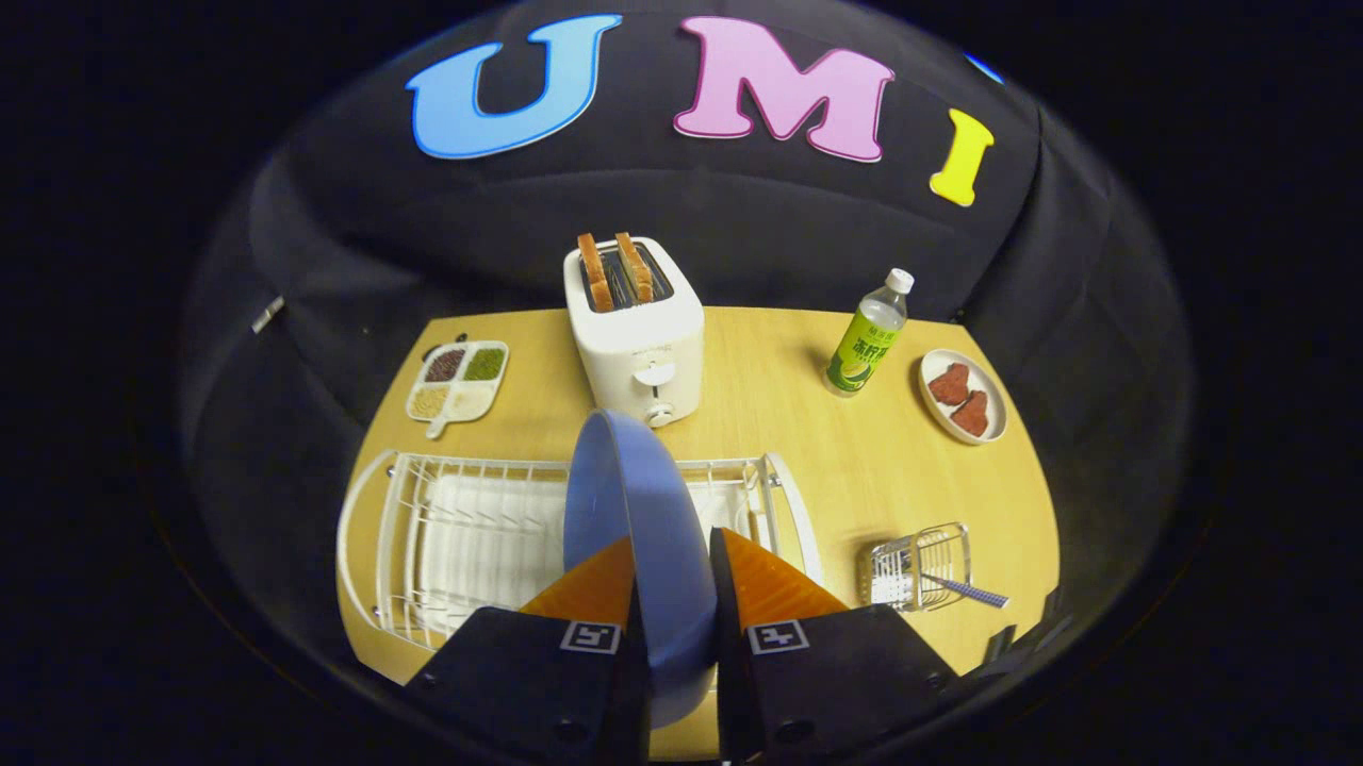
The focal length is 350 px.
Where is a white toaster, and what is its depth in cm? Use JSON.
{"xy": [636, 335], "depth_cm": 29.6}
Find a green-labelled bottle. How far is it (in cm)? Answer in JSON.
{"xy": [868, 338], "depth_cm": 37.2}
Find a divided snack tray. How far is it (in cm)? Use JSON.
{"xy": [458, 381], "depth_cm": 43.4}
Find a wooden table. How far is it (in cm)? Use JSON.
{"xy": [777, 426], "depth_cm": 42.8}
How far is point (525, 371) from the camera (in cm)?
46.7
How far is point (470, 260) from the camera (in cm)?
47.2
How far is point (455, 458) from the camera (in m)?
0.356
